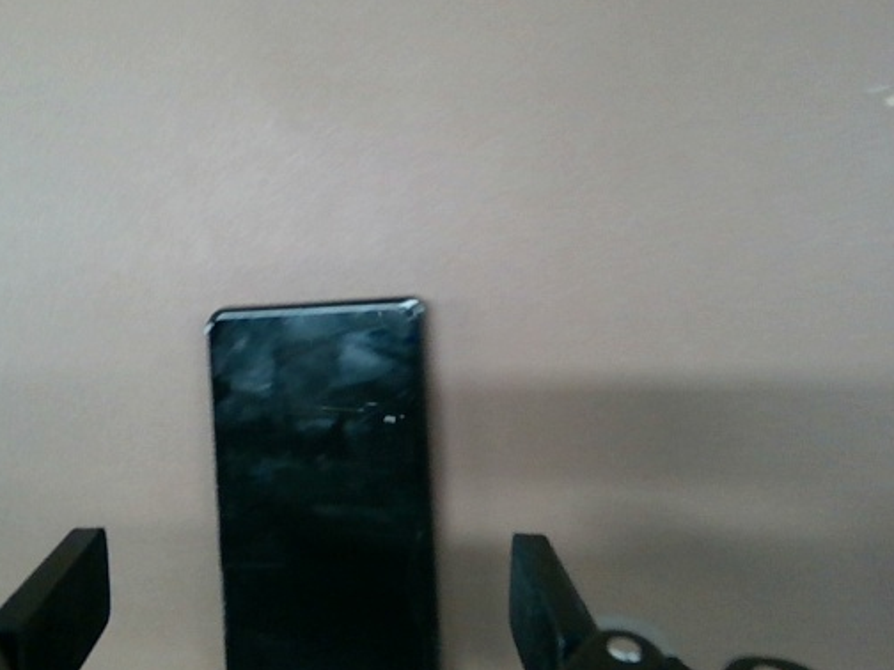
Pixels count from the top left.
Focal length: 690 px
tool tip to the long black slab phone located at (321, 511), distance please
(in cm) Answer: approx 6.3 cm
